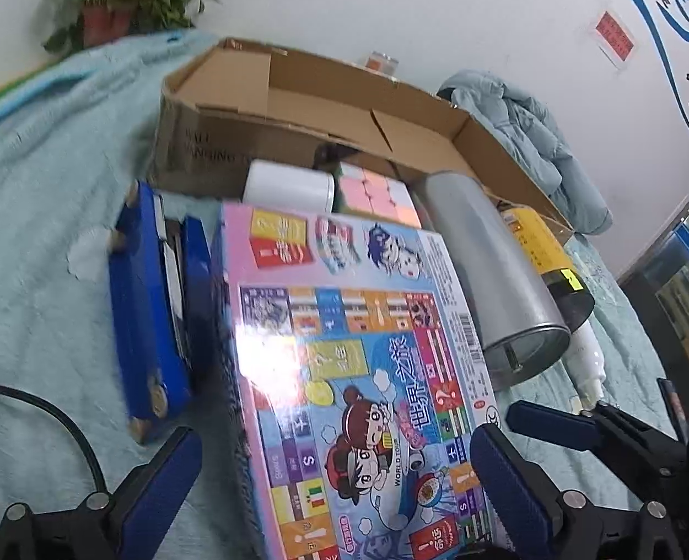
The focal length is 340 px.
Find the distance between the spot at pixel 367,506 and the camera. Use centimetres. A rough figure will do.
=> 10 cm
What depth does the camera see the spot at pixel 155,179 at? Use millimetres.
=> 246 mm
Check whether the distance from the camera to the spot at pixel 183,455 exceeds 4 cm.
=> yep
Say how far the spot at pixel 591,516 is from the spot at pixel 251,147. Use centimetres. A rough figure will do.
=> 29 cm
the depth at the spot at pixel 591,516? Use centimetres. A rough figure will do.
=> 5 cm
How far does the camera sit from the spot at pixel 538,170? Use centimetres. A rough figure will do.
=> 68 cm
